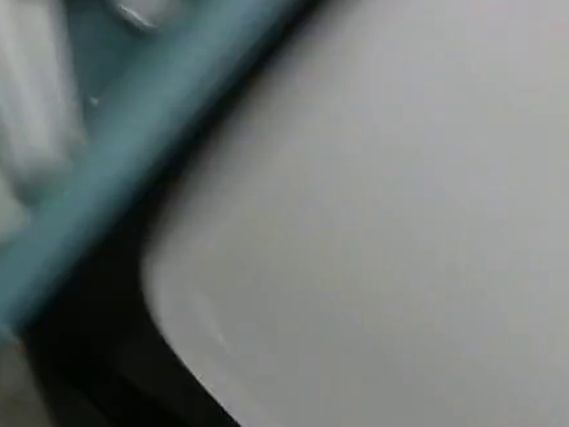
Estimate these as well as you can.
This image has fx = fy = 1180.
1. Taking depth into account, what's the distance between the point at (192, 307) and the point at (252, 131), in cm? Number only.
5.1
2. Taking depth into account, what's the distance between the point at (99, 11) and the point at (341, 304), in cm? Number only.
10.7
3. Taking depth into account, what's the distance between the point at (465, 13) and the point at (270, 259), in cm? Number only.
8.6
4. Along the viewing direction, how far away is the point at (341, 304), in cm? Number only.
33.1
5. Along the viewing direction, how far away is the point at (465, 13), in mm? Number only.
334
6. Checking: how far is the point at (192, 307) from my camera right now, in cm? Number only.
32.6
